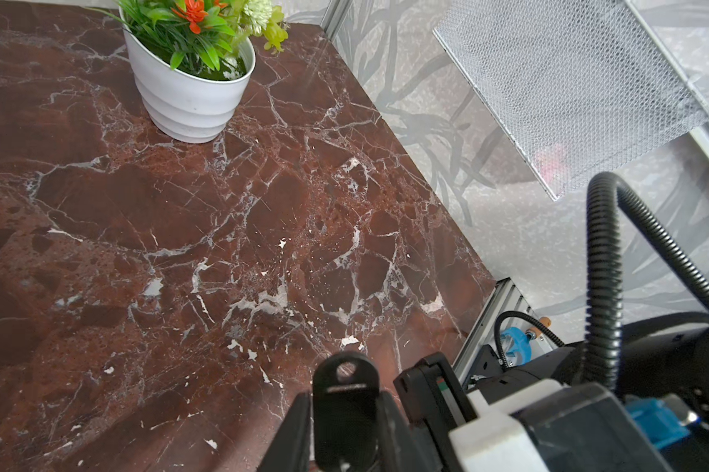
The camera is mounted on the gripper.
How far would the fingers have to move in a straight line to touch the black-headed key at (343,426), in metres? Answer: 0.004 m
